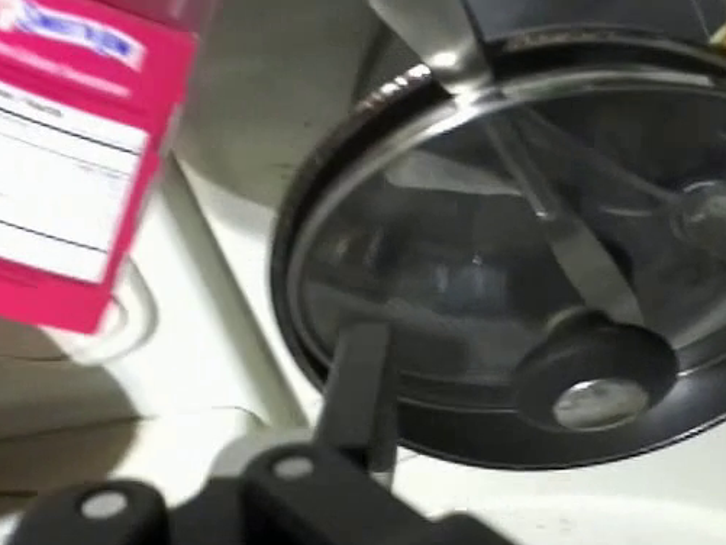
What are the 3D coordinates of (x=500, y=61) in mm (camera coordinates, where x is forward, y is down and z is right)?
(295, -59, 39)

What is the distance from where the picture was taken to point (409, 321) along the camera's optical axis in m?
0.370

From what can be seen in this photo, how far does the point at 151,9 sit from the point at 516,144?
0.365 ft

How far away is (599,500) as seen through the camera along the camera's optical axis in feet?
1.696

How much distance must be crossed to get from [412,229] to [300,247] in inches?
1.41

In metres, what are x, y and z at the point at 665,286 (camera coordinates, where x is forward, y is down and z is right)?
(0.356, 0.005, 0.104)

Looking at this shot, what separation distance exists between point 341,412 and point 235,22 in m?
0.370

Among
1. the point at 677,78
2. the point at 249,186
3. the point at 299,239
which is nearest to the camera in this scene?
the point at 677,78

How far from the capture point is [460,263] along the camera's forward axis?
351 millimetres

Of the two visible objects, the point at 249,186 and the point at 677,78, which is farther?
the point at 249,186

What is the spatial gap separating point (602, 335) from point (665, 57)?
90 millimetres

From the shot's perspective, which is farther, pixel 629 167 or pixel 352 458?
pixel 629 167

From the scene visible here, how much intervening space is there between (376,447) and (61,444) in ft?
1.741

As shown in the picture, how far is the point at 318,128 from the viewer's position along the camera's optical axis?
507mm

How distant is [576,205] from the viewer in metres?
0.331

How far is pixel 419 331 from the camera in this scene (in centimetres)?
37.3

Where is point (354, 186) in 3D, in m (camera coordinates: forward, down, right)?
(0.318, -0.026, -0.002)

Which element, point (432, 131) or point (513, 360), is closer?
point (432, 131)

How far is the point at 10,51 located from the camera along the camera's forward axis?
0.312 metres

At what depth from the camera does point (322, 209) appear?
0.327 metres

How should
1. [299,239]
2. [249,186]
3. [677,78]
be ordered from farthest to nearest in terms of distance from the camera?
[249,186] > [299,239] > [677,78]

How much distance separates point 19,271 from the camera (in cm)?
36.0

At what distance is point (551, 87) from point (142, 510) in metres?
0.207
